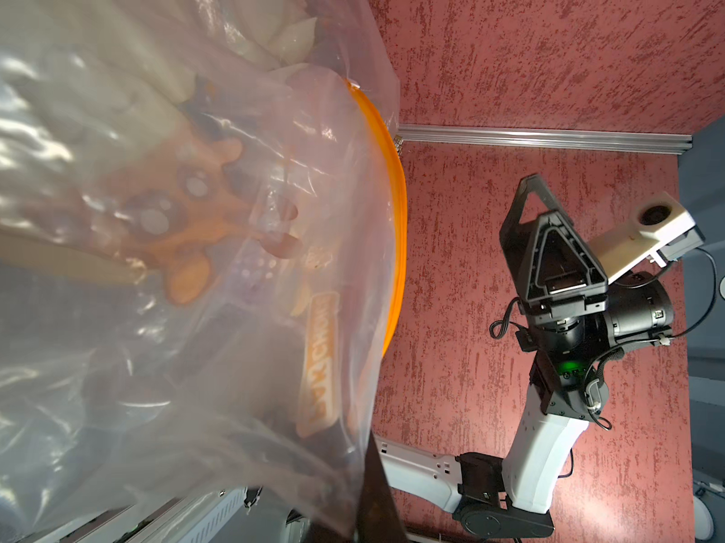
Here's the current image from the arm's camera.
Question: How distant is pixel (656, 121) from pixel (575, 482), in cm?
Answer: 87.3 cm

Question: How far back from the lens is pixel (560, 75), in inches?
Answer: 27.4 in

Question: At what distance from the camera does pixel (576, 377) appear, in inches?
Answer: 13.9 in

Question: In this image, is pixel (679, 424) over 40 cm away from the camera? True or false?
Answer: True

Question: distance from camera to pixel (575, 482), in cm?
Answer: 75.7 cm

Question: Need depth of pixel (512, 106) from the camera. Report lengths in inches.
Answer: 31.7 in

